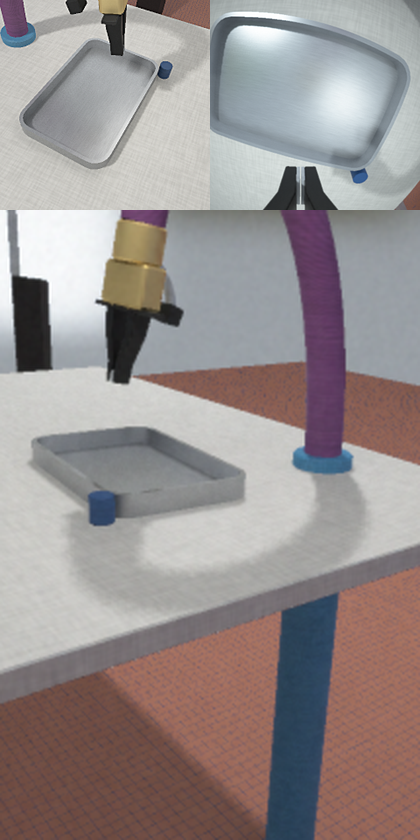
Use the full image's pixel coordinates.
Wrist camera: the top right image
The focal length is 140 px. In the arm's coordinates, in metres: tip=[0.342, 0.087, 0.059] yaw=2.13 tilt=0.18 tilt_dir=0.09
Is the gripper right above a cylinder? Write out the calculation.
Cylinder: pixel (359, 176)
Where the gripper would land: (307, 114)
Offset right in the picture: about 0.099 m
Offset up in the picture: about -0.103 m
Picture right, in the arm's axes = (cos(yaw), sin(yaw)) = (cos(2.13), sin(2.13)) = (-0.531, 0.848)
Picture up, in the arm's axes = (-sin(yaw), cos(yaw)) = (-0.848, -0.531)
Move = offset right * picture right + offset up * picture up = 0.099 * (-0.531, 0.848) + (-0.103) * (-0.848, -0.531) = (0.035, 0.139) m
Goal = tip + move = (0.342, 0.087) + (0.035, 0.139) = (0.377, 0.226) m
Length of the move = sqrt(0.035^2 + 0.139^2) = 0.143 m
Lined up (within 0.02 m)? 0.143 >= 0.02, so no
